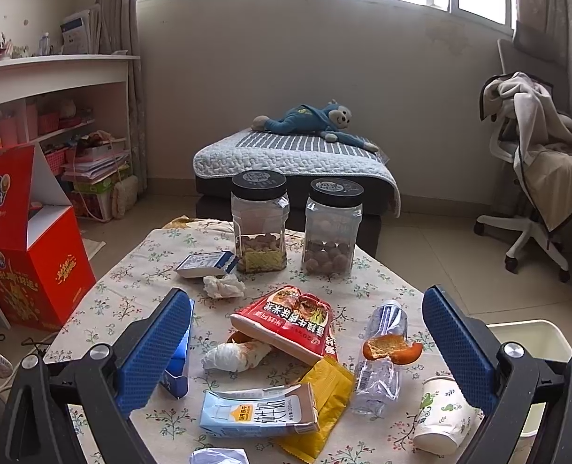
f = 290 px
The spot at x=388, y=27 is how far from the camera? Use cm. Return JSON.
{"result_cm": 99.5}
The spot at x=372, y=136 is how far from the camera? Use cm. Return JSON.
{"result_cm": 125.4}
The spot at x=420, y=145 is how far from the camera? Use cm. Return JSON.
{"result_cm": 124.5}
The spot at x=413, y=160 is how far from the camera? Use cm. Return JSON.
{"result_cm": 128.7}
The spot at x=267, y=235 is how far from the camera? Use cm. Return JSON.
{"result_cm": 48.5}
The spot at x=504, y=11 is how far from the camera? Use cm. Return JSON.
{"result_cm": 83.3}
